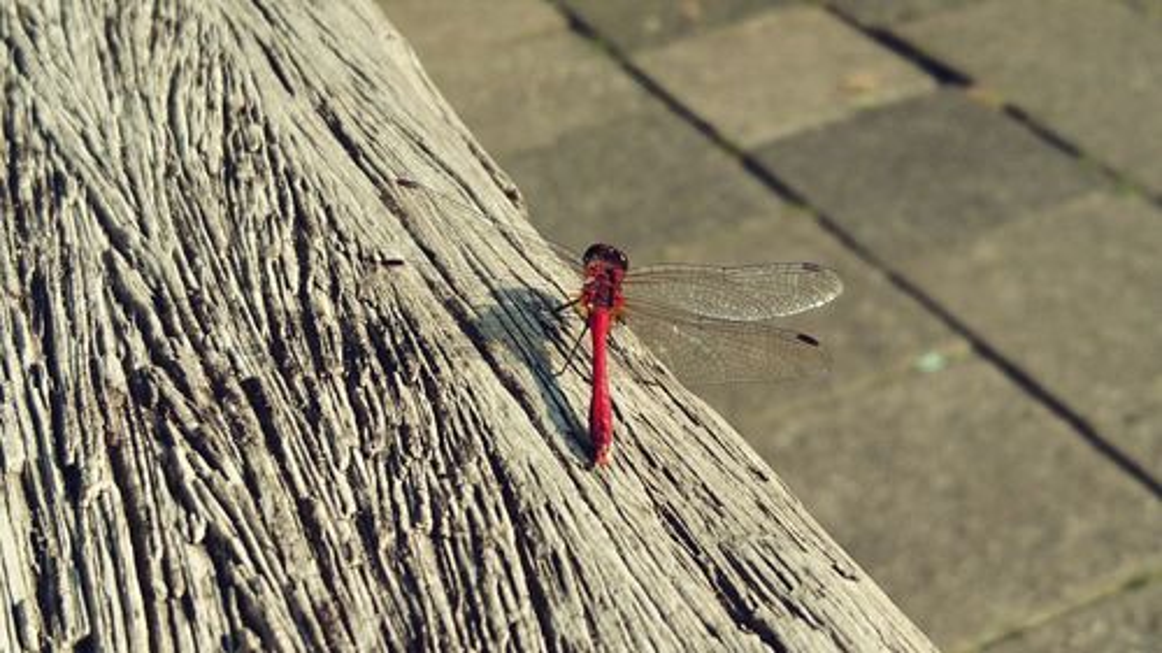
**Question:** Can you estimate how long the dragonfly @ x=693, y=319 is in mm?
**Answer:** 56

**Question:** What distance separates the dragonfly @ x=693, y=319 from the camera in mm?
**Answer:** 291

